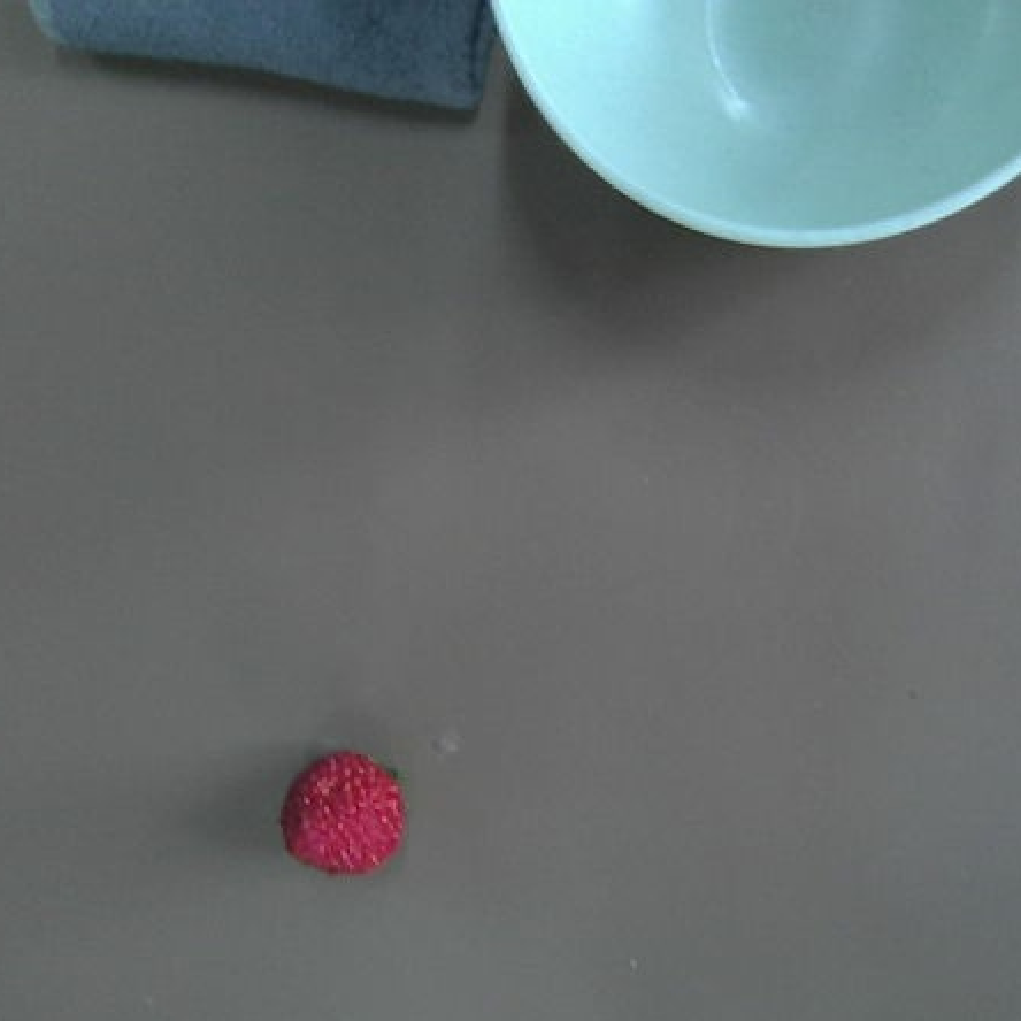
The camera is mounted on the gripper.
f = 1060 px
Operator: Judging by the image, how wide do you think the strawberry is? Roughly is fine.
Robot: 3 cm
